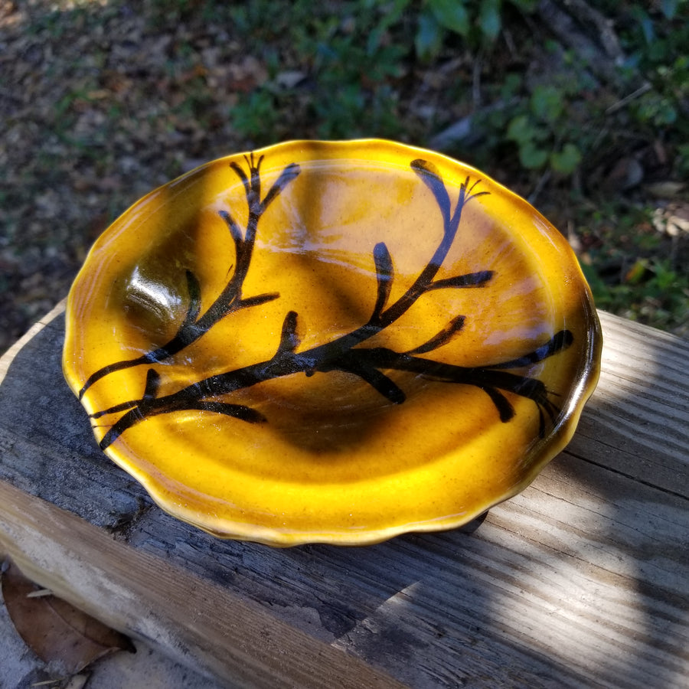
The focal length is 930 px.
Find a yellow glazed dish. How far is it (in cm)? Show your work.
Pixel: (331, 343)
Endpoints: (66, 347), (599, 339)
Span in pixels = sqrt((599 - 66)**2 + (347 - 339)**2) = 533 px
Real span ~ 19.8 cm
Distance from the camera = focal length * real span / span in pixels = 930 * 19.8 / 533 = 34.5 cm
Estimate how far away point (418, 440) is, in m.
0.312
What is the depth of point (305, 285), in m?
0.376
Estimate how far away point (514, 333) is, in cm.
33.5
